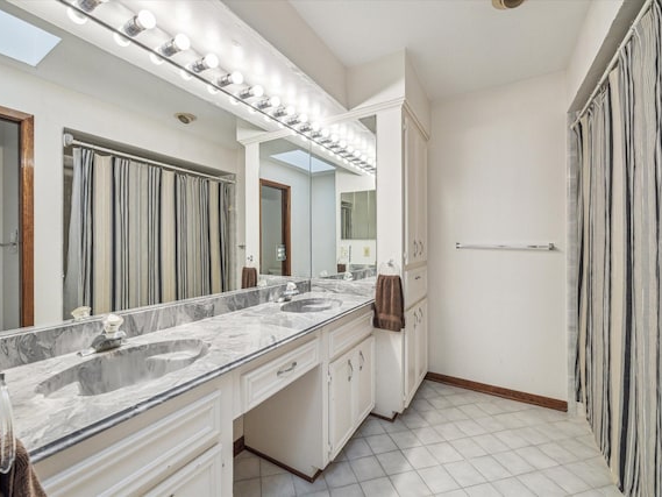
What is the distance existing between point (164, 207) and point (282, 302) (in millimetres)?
870

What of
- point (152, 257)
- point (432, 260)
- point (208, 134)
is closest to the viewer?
point (152, 257)

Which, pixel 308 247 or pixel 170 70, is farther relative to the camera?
pixel 308 247

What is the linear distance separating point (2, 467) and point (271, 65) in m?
1.82

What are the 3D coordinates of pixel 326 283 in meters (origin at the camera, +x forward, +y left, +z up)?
(2.35, 0.04, -0.26)

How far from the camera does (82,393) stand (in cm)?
91

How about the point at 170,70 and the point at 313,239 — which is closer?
the point at 170,70

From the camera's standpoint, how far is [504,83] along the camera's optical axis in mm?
2463

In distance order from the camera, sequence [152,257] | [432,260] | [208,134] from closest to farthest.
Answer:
[152,257] < [208,134] < [432,260]

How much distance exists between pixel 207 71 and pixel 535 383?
2978 mm

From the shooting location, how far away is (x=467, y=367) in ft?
8.64

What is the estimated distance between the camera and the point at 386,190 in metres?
2.11

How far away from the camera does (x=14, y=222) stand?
93cm

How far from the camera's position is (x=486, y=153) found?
2.54m

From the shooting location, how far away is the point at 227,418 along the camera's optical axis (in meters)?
1.00

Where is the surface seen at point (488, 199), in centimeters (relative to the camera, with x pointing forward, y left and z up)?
(254, -126, 39)

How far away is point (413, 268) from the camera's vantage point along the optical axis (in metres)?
2.30

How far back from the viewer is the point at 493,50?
2072 mm

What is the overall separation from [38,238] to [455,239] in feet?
8.54

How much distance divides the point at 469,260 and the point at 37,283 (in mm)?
2655

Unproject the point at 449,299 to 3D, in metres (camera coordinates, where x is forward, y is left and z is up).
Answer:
(2.70, -1.01, -0.44)

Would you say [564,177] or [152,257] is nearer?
[152,257]

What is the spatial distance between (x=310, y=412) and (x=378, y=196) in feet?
4.54
